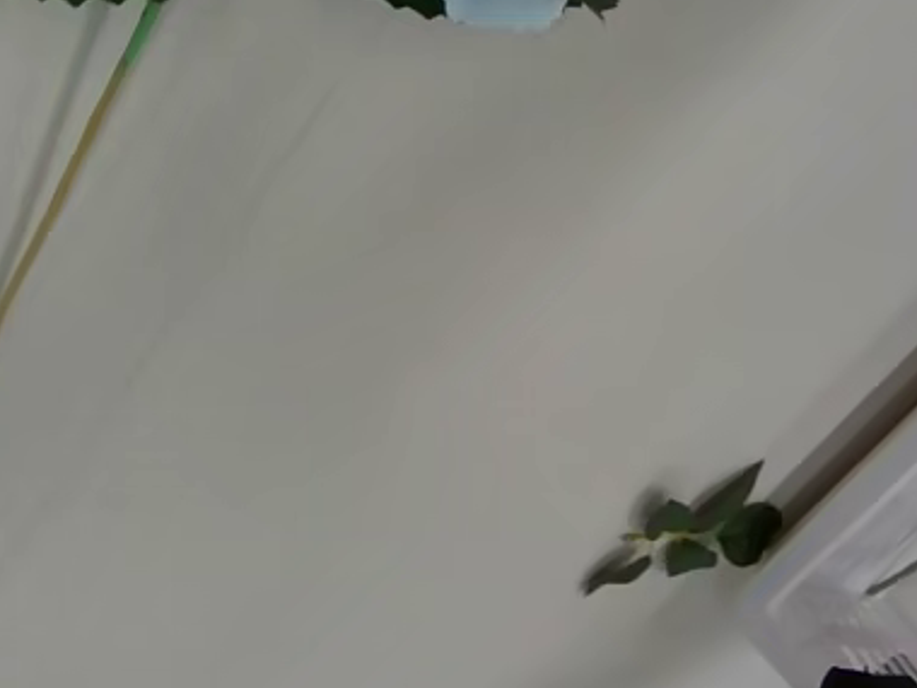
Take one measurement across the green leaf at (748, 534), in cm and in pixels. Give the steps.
Physical size ≈ 4.5 cm
Endpoints: (727, 559), (773, 506)
Apparent size = sqrt((773 - 727)^2 + (559 - 506)^2) = 70 px
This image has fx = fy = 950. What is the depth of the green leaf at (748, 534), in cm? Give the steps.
Depth = focal length * physical size / apparent size = 950 * 4.5 / 70 = 61.1 cm
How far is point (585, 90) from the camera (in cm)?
32.8
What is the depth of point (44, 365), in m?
0.303
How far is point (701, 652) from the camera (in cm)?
68.8
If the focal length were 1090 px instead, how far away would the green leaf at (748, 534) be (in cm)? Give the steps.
Depth = focal length * physical size / apparent size = 1090 * 4.5 / 70 = 70.1 cm
